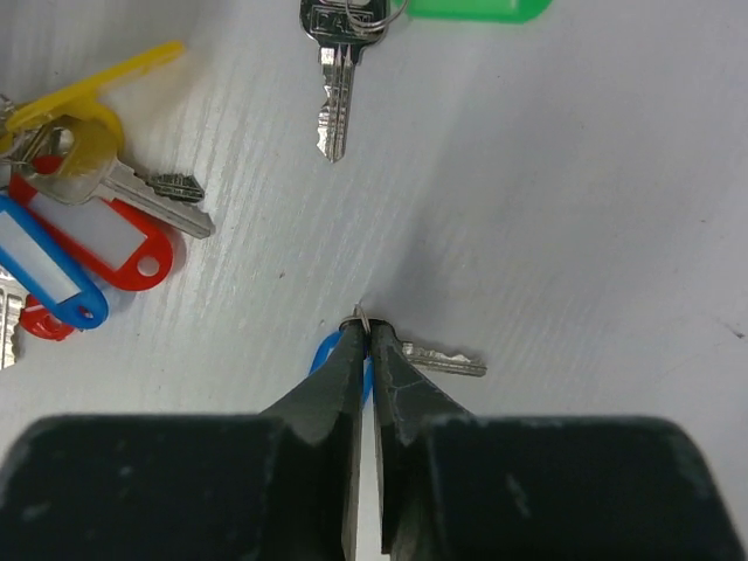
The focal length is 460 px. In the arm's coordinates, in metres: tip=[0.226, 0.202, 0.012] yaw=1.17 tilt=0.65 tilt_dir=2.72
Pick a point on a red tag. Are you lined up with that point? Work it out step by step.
Red tag: pixel (112, 239)
Where the gripper would land if lowered vertically: (368, 329)
Gap right in the image ≈ -0.076 m
Gap up in the image ≈ 0.033 m
Image right, in the arm's axes = (cos(yaw), sin(yaw)) = (cos(1.17), sin(1.17)) = (0.390, 0.921)
Image up, in the arm's axes = (-sin(yaw), cos(yaw)) = (-0.921, 0.390)
Move = gap right * image right + gap up * image up = -0.076 * (0.390, 0.921) + 0.033 * (-0.921, 0.390) = (-0.060, -0.057) m
Target = tip + move = (0.226, 0.202) + (-0.060, -0.057) = (0.166, 0.145) m
Length of the move = sqrt((-0.060)^2 + (-0.057)^2) = 0.083 m
Lined up (within 0.02 m)? 0.083 >= 0.02, so no
